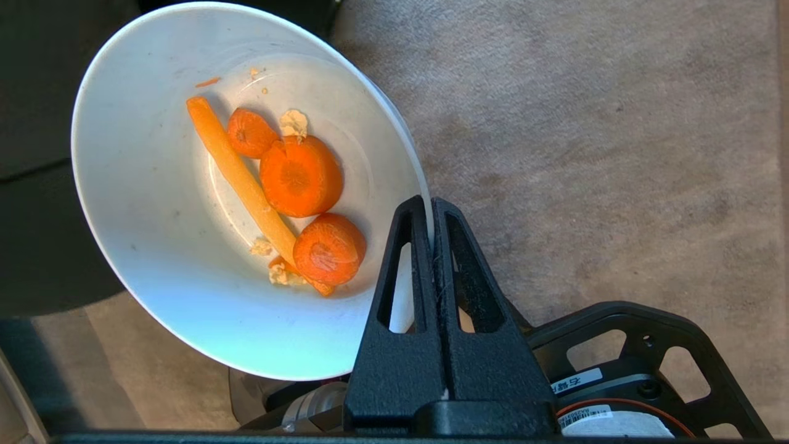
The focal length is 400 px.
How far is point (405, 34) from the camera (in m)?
0.66
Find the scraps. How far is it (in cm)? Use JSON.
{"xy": [296, 179], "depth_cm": 14.4}
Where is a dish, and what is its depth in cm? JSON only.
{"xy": [153, 247], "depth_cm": 14.8}
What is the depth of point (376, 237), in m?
0.15
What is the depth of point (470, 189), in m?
0.73
